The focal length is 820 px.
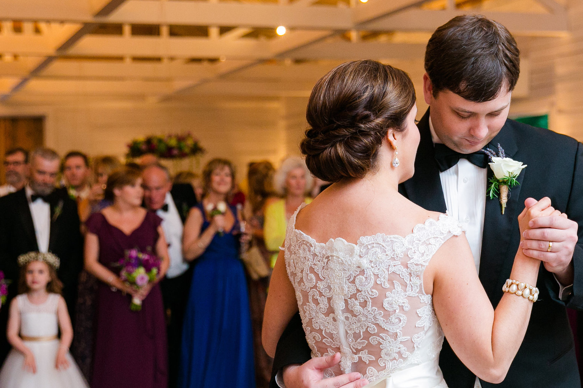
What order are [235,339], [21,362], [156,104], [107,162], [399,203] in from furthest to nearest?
[156,104] > [107,162] > [235,339] > [21,362] > [399,203]

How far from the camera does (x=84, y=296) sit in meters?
5.44

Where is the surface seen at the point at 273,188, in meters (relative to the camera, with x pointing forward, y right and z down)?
(6.39, -0.14, -0.04)

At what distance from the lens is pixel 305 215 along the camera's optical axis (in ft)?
5.71

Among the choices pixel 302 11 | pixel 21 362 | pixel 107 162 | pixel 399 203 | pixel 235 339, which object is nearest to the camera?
pixel 399 203

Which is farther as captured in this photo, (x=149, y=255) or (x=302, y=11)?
(x=302, y=11)

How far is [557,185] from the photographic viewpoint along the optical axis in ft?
5.86

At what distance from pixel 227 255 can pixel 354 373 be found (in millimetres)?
4271

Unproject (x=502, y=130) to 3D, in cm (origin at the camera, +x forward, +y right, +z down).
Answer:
(184, 48, -14)

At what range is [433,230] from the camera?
1.58m

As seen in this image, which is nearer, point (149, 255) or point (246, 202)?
point (149, 255)

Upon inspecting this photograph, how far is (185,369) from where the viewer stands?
5744mm

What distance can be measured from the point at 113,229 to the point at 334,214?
149 inches

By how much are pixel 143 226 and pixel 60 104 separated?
11.1 meters

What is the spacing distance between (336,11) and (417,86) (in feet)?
9.69

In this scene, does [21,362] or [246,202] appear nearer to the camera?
[21,362]

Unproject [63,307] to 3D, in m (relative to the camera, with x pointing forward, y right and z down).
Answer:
(4.99, -1.37, 0.69)

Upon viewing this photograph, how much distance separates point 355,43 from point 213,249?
572 cm

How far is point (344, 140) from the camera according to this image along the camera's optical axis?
158 cm

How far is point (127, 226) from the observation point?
5.33 meters

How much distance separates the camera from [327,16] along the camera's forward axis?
8.61 meters

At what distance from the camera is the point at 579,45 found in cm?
943

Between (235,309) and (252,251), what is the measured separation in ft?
2.19
